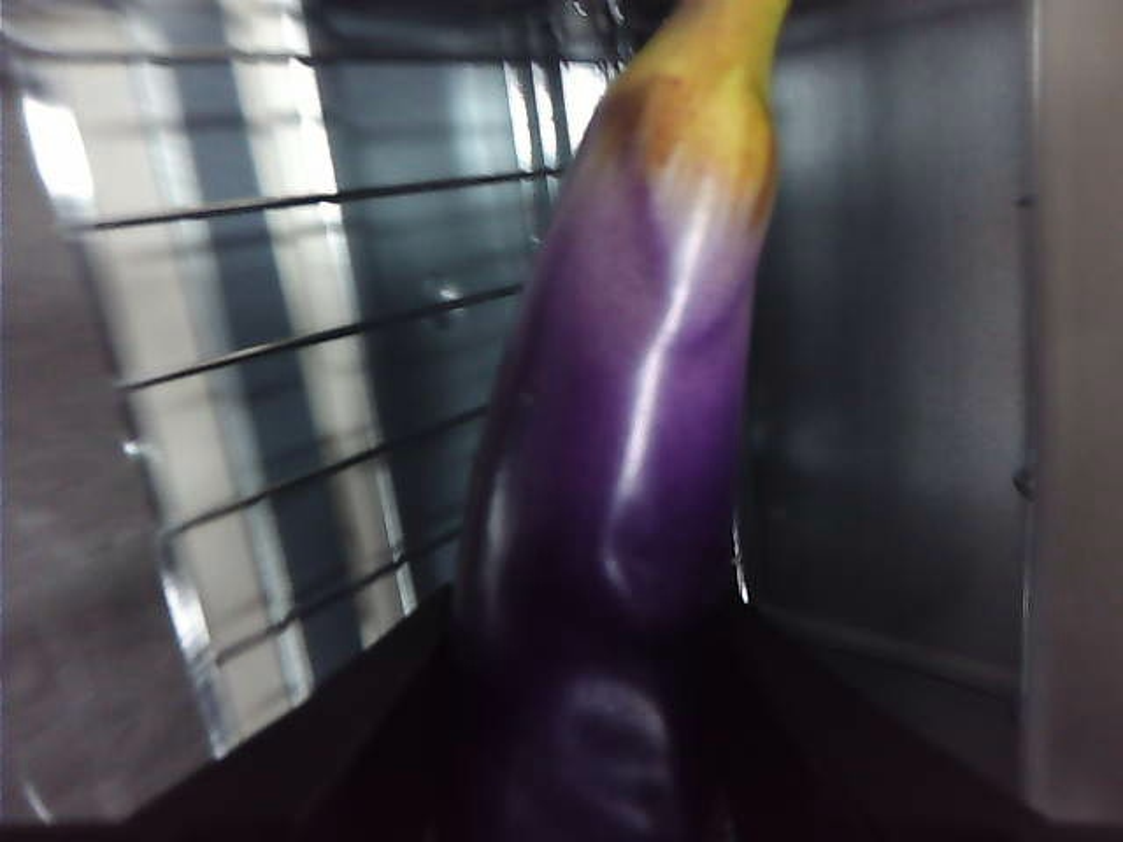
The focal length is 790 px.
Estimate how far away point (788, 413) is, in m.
0.296
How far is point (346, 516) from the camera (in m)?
0.226
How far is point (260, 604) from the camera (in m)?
0.213
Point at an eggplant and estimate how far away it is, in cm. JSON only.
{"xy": [593, 544], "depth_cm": 8.3}
